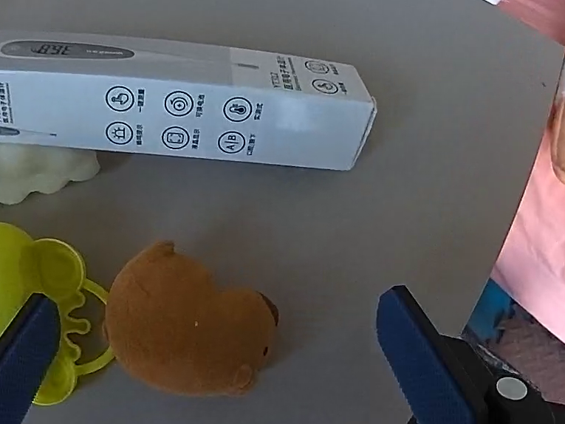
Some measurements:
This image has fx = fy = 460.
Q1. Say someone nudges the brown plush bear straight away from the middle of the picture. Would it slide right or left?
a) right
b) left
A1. b

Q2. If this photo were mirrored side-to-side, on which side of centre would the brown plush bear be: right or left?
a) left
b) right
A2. b

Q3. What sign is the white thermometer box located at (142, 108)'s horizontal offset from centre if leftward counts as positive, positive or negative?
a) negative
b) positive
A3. b

